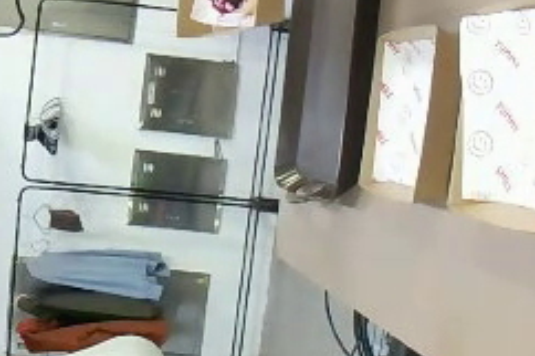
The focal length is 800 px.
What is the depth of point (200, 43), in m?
4.23
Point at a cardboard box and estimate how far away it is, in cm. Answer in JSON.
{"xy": [425, 124], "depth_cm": 60.5}
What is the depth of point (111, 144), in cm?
423.8
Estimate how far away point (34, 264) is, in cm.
421.0
